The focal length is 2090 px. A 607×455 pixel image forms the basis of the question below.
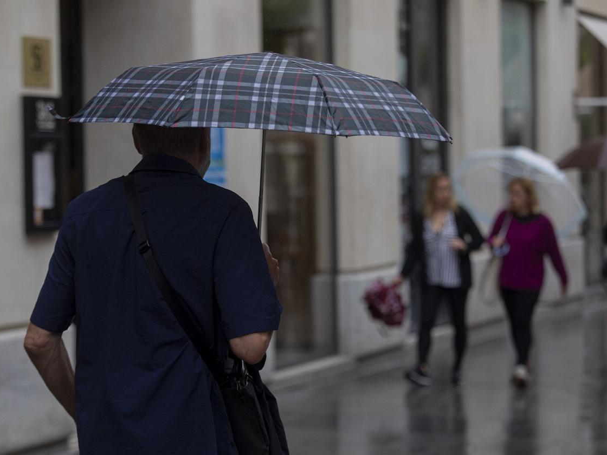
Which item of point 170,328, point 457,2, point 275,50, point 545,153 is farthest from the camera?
point 545,153

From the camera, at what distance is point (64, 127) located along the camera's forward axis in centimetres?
1404

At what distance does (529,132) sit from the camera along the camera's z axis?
1182 inches

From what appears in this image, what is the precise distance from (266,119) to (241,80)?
0.76 ft

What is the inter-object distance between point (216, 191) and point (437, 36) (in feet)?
65.2

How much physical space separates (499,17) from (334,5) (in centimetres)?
717

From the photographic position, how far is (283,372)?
18.6 m

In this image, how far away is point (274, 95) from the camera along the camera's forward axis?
589 centimetres

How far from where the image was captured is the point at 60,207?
45.1ft

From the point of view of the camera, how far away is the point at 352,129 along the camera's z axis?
5832mm

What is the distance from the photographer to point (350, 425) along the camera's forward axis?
15.2m

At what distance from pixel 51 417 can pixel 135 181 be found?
7.87 meters

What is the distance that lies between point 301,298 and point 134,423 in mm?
14781

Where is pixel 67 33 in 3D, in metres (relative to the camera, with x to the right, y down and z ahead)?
(-1.86, -1.53, 16.51)

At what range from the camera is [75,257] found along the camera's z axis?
552 cm

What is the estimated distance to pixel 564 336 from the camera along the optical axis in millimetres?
23941

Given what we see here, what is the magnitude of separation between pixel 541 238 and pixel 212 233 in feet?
42.9

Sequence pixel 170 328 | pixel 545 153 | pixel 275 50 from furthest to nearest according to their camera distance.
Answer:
1. pixel 545 153
2. pixel 275 50
3. pixel 170 328

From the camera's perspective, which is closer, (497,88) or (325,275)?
(325,275)

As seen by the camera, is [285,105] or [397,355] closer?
[285,105]

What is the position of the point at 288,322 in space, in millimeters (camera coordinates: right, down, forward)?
(-140, 889, 19656)

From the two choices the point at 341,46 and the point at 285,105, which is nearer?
the point at 285,105

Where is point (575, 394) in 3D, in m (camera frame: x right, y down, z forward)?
(2.24, 1.37, 17.19)
